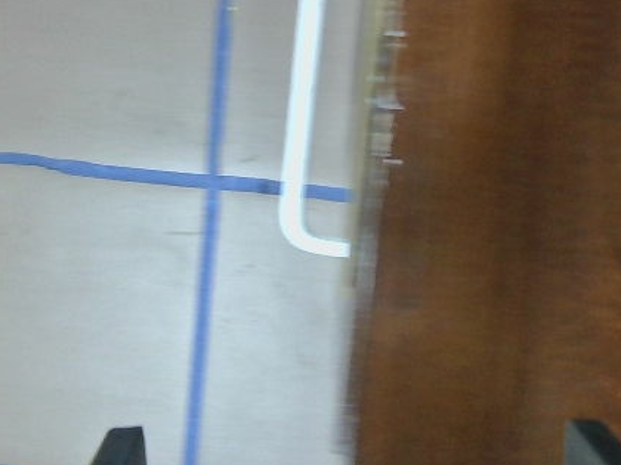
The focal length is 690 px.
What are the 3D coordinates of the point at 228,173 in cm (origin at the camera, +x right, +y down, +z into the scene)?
(-5.8, -4.2, 48.1)

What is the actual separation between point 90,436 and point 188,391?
82 mm

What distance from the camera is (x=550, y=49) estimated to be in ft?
0.843

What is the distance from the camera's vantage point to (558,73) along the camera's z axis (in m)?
0.259

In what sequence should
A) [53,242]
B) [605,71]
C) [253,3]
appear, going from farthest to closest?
1. [53,242]
2. [253,3]
3. [605,71]

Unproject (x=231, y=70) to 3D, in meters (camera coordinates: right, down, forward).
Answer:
(-0.055, -0.113, 0.469)

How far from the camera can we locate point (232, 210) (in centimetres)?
48.5

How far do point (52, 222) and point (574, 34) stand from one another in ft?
1.229

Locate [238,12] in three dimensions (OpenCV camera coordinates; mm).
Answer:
(-49, -151, 462)

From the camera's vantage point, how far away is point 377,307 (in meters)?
0.274

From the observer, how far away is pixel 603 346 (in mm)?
277

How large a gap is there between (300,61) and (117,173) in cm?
15.2

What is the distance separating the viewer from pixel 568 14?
255mm

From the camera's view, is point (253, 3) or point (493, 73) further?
point (253, 3)

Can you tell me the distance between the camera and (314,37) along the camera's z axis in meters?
0.464

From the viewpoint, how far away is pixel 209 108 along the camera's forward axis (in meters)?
0.474

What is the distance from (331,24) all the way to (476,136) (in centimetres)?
23.1

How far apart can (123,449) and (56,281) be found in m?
0.392

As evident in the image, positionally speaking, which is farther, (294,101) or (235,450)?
(235,450)

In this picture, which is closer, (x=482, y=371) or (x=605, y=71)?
(x=605, y=71)

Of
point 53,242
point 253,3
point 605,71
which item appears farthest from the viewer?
point 53,242

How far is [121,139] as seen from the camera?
1.571ft

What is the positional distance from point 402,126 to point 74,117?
0.298 m
